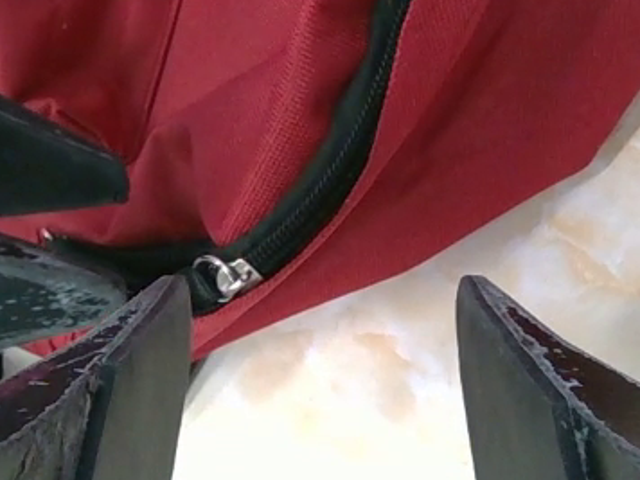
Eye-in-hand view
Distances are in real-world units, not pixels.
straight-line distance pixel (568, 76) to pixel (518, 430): 12.1 cm
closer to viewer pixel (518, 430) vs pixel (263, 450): pixel (518, 430)
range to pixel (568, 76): 19.6 cm
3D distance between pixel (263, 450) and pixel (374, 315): 6.2 cm
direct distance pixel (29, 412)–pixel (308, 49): 9.4 cm
